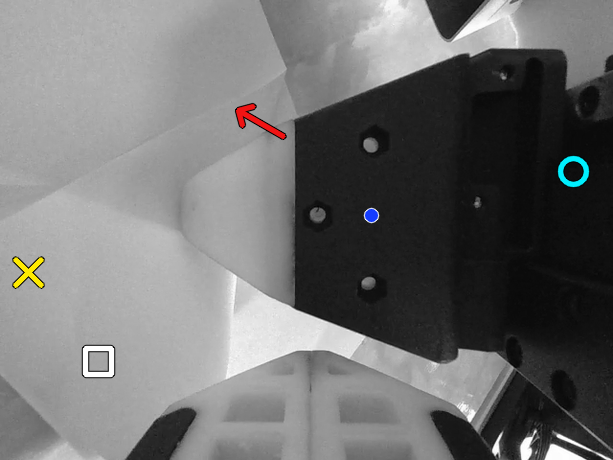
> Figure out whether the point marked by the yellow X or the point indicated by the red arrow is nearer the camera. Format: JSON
{"estimate": "point marked by the yellow X"}
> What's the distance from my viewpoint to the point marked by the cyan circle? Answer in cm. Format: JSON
{"estimate_cm": 6.8}
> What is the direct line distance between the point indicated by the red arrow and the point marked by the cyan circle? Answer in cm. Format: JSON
{"estimate_cm": 8.2}
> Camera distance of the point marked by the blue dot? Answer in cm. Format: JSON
{"estimate_cm": 7.1}
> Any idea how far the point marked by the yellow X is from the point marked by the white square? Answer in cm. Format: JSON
{"estimate_cm": 2.7}
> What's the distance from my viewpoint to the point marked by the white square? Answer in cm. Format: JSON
{"estimate_cm": 9.0}
